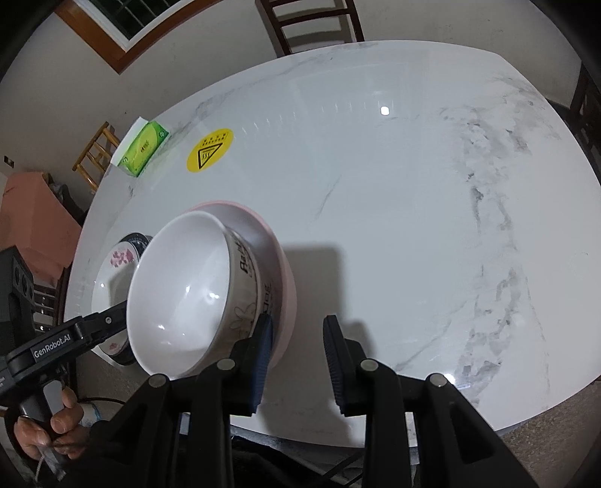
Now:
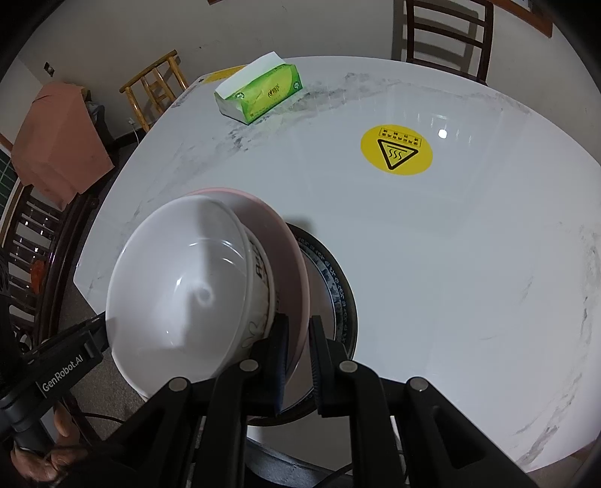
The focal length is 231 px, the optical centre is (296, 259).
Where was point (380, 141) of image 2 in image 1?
[199, 150]
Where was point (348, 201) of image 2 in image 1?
[173, 204]
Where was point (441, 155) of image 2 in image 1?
[240, 135]
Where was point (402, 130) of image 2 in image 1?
[217, 133]
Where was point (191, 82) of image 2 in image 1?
hidden
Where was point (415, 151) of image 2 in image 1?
[220, 144]
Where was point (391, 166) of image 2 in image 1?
[201, 166]
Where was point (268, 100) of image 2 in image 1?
[143, 154]
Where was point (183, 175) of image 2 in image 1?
[108, 226]
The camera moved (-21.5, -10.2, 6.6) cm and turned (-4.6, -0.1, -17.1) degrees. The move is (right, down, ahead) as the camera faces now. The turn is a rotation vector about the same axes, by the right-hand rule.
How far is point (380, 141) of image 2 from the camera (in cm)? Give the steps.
In image 1: (199, 150)
Lens distortion: too large to triangulate
Estimated depth ~ 26.6 cm
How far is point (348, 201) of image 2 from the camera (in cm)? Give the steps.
In image 1: (173, 204)
Lens distortion: too large to triangulate
Estimated depth ~ 24.7 cm
